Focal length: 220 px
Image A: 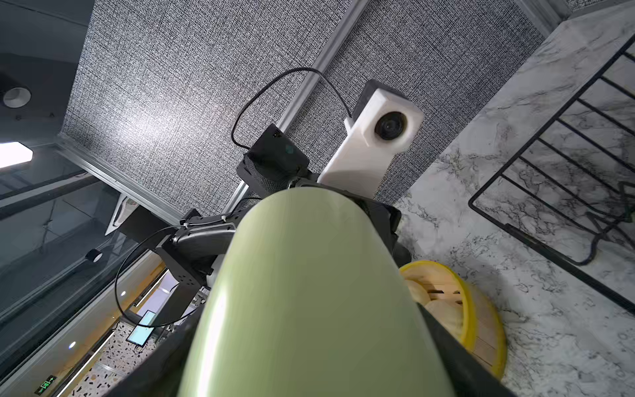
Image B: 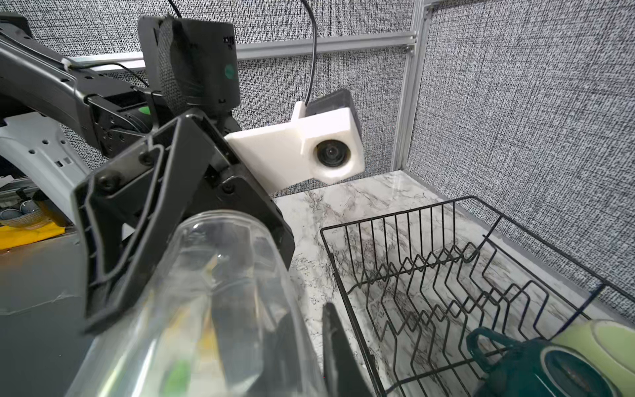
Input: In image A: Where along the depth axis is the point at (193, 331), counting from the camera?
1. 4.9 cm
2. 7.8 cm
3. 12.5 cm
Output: 2
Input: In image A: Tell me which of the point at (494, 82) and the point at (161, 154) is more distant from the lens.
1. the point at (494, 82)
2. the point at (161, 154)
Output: 2
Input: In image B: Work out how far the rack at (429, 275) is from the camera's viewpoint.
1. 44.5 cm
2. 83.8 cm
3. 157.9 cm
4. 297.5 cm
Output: 1
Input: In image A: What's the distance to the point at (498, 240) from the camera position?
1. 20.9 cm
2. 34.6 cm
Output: 2
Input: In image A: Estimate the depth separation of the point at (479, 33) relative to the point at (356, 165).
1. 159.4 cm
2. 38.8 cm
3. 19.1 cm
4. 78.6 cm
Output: 2
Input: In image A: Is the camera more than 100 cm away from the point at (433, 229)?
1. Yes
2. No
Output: 2
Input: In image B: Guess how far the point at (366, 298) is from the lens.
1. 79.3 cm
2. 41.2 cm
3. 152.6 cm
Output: 2
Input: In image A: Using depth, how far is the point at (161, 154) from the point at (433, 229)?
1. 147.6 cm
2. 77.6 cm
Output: 2
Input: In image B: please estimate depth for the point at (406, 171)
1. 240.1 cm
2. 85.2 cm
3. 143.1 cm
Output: 2
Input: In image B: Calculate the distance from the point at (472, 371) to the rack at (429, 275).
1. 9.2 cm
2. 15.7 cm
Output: 2
